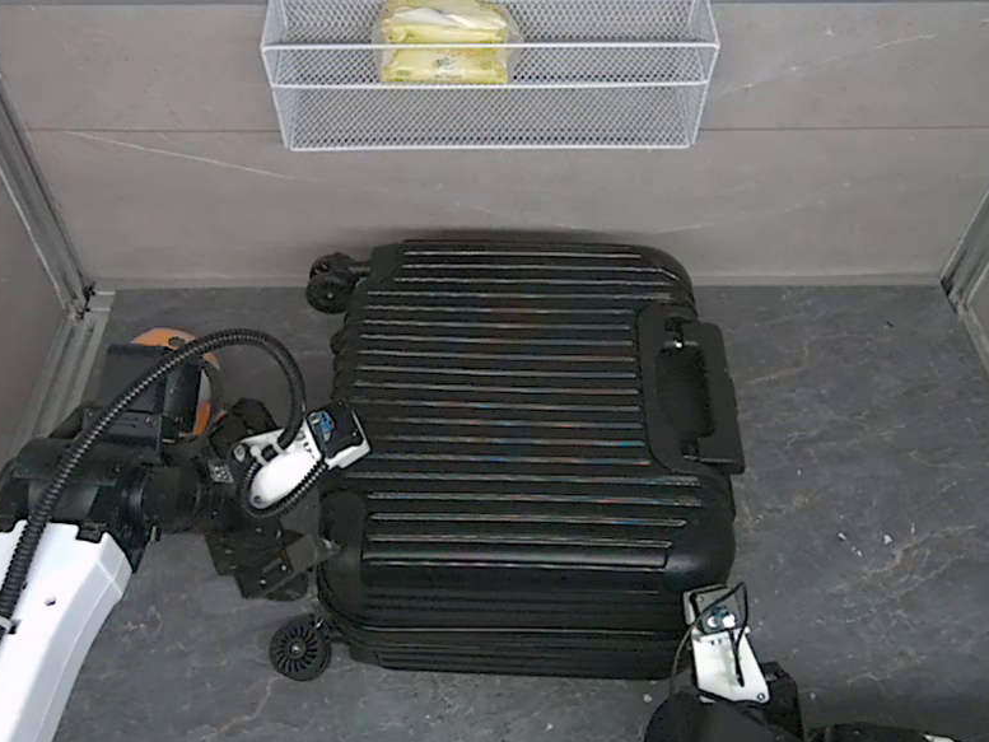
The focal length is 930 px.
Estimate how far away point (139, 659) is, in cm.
91.8
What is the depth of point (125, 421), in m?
0.575
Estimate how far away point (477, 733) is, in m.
0.867
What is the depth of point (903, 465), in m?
1.061
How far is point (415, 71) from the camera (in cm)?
88.0
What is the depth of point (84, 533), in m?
0.492
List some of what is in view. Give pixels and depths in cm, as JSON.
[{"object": "white wire mesh basket", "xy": [400, 65], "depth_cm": 88.1}]
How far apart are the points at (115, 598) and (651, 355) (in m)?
0.541
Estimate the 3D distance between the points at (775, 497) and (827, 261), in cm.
38.6
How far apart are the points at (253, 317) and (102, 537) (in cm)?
73.1
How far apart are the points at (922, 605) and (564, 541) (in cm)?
45.4
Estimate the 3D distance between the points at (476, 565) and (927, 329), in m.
0.760
